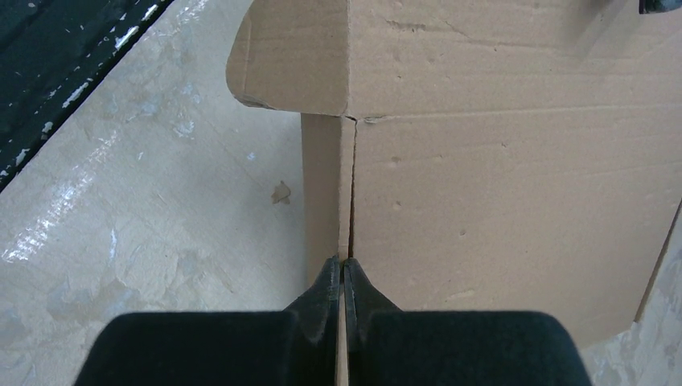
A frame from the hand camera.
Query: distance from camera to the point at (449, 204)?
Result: Approx. 0.158 meters.
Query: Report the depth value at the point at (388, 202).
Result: Approx. 0.144 meters.
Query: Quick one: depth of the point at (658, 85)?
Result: Approx. 0.192 meters.
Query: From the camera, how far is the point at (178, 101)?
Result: Approx. 0.223 meters.
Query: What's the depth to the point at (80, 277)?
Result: Approx. 0.203 meters.
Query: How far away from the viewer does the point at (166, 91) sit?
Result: Approx. 0.220 meters.
